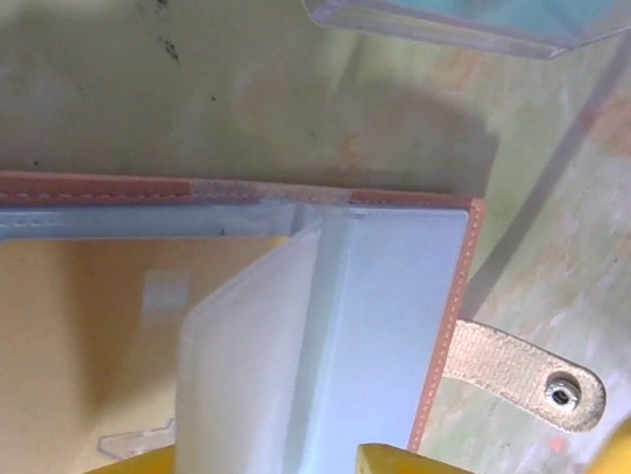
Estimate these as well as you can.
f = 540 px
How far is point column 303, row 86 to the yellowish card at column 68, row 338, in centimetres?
approximately 6.6 cm
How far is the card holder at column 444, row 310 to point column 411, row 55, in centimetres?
approximately 7.0 cm
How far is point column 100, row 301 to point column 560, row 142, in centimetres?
approximately 17.7 cm
